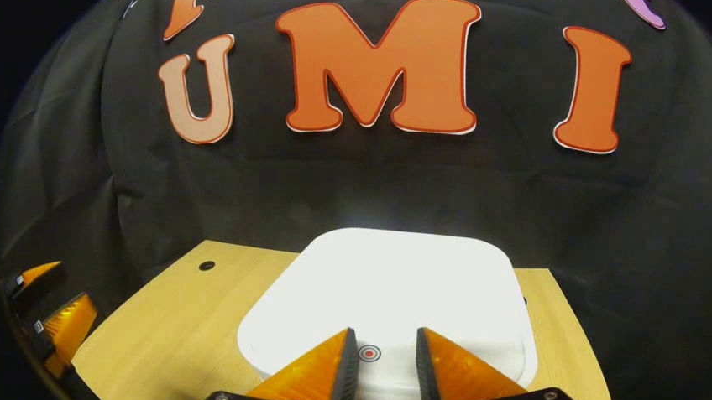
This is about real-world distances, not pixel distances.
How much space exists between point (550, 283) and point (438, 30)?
26.10 inches

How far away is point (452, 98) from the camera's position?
0.380 metres

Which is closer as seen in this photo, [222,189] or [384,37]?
[384,37]

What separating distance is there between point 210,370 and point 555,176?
76.7 cm

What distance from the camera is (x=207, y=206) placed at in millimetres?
699

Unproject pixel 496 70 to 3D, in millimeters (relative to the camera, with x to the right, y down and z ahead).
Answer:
(212, -242, 336)

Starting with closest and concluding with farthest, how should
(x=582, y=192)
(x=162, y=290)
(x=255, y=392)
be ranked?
(x=255, y=392), (x=582, y=192), (x=162, y=290)

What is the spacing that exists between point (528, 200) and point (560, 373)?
0.404m

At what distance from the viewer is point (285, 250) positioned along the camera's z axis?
0.718 metres

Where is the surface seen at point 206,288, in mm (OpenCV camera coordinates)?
(-393, 246, 582)

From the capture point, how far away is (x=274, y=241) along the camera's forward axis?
708 mm

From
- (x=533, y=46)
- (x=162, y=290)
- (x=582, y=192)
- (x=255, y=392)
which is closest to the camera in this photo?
(x=255, y=392)

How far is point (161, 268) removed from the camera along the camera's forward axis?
686 millimetres

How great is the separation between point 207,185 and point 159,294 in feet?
1.201

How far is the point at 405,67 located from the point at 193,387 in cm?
70.2

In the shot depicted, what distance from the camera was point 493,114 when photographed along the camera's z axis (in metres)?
0.382

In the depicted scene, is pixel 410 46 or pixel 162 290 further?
pixel 162 290

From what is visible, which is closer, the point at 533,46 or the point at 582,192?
the point at 533,46

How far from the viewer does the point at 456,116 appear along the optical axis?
0.395 metres

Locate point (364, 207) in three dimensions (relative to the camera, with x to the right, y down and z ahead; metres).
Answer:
(0.018, 0.018, 0.560)

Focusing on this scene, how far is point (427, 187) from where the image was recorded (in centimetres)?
49.4

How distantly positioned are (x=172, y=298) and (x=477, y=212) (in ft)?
2.516

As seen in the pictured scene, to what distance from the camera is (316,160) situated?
20.61 inches
